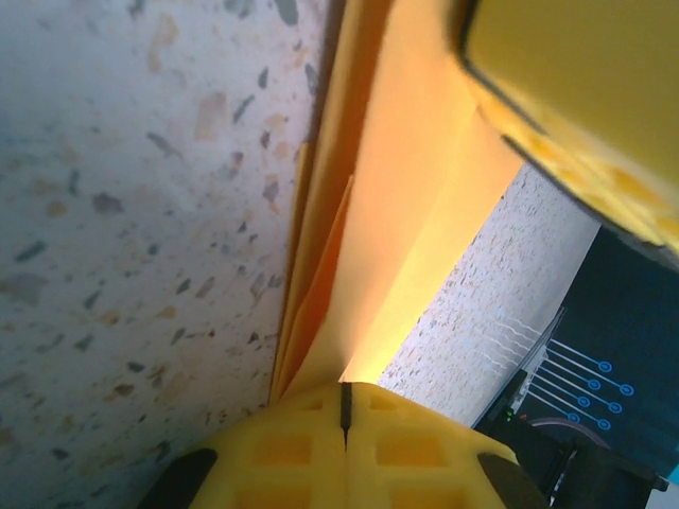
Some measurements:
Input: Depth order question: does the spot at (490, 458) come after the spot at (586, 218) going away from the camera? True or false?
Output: False.
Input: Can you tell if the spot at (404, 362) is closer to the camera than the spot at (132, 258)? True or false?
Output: False.
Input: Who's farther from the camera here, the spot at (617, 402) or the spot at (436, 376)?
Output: The spot at (617, 402).
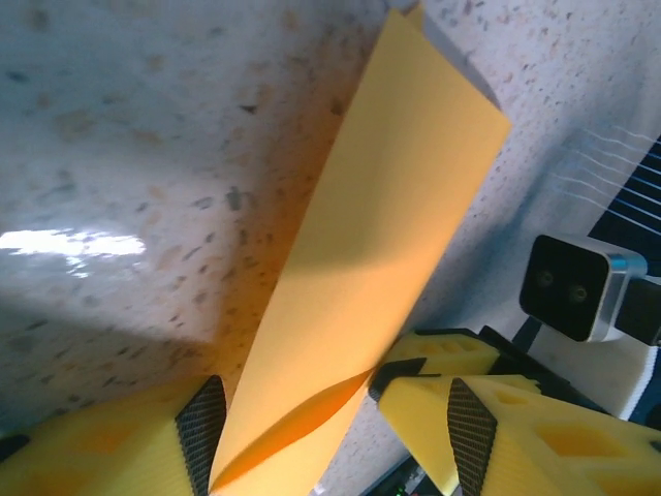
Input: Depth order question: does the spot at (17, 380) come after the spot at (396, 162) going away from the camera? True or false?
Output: False.
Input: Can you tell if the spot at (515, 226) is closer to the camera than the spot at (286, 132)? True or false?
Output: False.
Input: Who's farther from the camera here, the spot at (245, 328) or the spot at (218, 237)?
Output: The spot at (245, 328).
